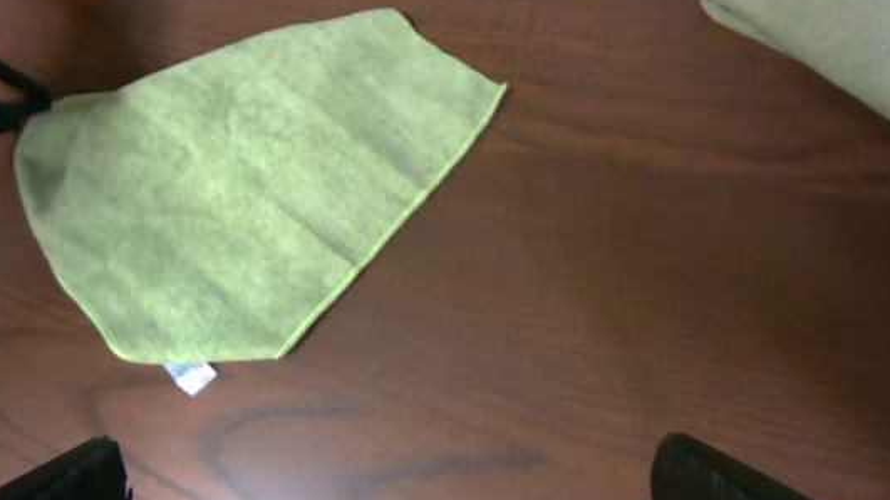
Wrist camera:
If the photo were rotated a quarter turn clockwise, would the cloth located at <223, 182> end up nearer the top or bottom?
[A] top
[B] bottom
[A] top
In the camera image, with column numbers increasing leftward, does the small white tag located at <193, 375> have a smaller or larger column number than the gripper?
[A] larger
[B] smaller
[A] larger
